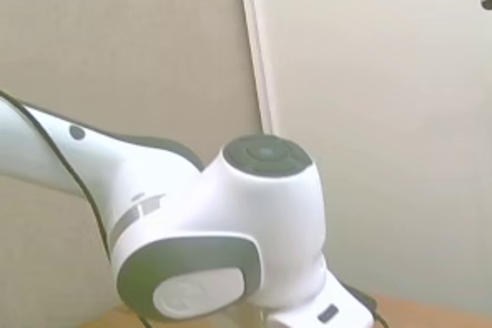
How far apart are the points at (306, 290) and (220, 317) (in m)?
0.152
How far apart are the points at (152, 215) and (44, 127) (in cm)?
11.2
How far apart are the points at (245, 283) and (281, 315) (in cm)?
6.6
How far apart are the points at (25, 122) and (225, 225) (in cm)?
17.2
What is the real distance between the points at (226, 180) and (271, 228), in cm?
5.2
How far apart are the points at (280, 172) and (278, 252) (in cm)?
7.0
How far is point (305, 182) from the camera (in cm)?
50.8
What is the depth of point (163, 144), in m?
0.591
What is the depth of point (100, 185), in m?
0.565
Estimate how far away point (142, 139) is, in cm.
58.9
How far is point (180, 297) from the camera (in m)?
0.498
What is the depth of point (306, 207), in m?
0.517
